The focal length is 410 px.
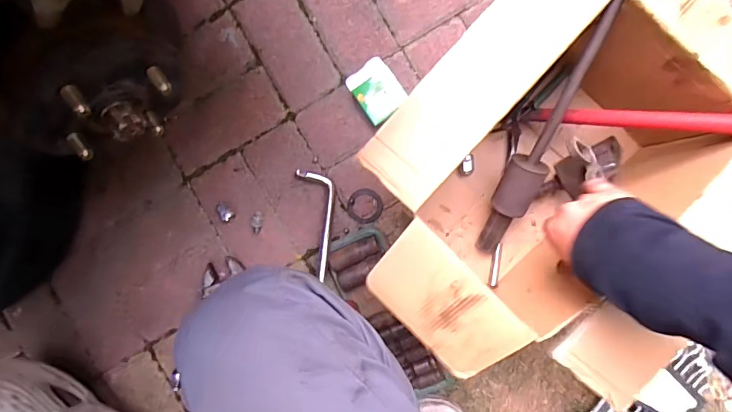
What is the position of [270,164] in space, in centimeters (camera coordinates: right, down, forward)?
(-15.1, -6.6, 64.9)

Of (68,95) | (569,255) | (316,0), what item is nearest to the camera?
(68,95)

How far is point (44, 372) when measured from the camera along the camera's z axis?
61.9cm

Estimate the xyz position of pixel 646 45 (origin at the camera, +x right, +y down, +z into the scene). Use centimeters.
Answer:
(30.9, -17.6, 44.8)

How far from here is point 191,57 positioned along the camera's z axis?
65.0cm

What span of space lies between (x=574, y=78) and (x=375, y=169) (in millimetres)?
258

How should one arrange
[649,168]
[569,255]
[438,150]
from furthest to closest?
[649,168]
[438,150]
[569,255]

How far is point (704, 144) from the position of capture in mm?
473

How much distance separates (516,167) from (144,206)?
57.3 centimetres

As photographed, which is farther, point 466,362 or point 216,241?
point 216,241

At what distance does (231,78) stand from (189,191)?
19.3 centimetres

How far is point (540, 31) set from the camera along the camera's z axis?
428 mm

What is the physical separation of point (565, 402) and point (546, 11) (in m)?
0.56

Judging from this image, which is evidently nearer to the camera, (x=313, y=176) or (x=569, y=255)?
(x=569, y=255)

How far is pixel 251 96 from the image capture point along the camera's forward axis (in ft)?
2.12

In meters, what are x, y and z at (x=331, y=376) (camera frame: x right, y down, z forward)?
(-0.026, 0.131, 0.314)

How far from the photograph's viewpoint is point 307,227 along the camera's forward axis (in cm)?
64.5

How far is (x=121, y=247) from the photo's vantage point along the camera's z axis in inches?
25.91

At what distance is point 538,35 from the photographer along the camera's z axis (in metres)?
0.43

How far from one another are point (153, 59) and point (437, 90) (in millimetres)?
278

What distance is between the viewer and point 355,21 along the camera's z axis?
0.63 metres

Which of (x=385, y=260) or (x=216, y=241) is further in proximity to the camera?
(x=216, y=241)

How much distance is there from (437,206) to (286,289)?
13.31 inches
